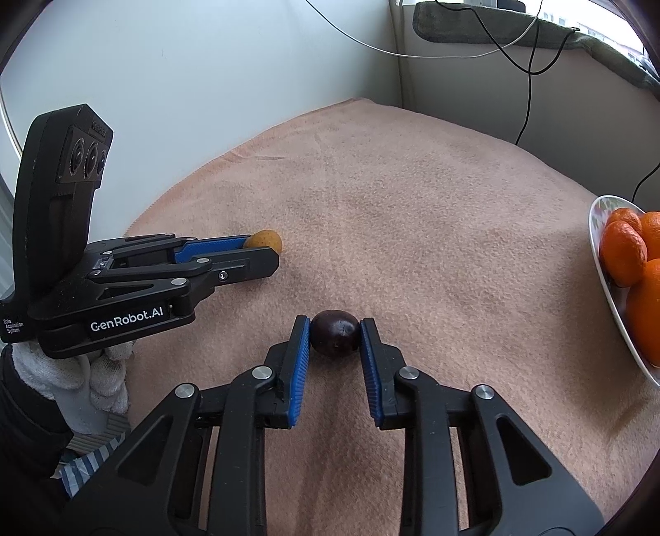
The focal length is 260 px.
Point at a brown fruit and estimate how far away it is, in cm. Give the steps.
Pixel: (267, 240)
Opposite edges: (249, 237), (282, 243)
Size in pixels = √((282 - 249)² + (243 - 237)²) = 34 px
True size ≈ 2.3 cm
Distance = focal length · true size / size in pixels = 260 · 2.3 / 34 = 17.6 cm
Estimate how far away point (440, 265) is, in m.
0.151
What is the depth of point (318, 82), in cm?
33.2
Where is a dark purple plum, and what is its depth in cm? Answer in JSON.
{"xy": [335, 339], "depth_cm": 11.4}
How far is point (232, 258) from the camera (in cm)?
13.4
